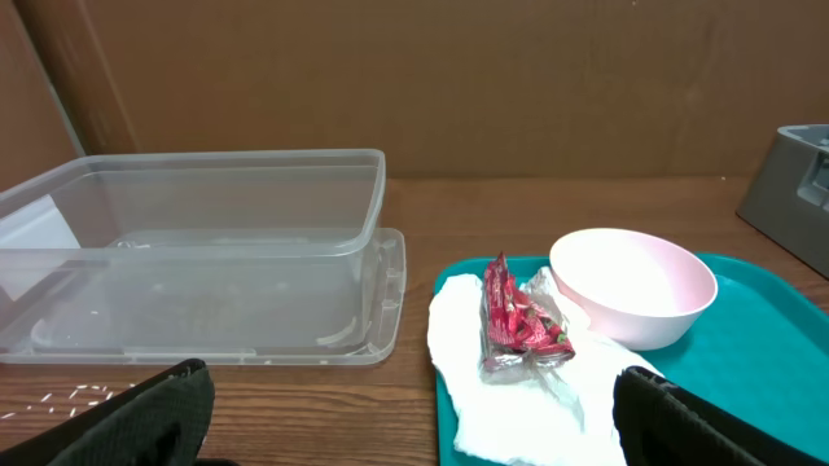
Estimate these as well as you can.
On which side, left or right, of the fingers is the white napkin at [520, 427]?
right
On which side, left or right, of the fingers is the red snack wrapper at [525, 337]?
right
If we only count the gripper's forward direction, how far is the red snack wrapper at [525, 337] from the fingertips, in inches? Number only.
6.5
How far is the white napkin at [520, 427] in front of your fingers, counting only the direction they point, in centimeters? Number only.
10.3
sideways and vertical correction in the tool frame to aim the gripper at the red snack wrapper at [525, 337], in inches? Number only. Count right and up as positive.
3.1, -4.9
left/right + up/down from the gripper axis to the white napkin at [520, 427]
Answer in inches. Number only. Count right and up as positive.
2.5, -5.6
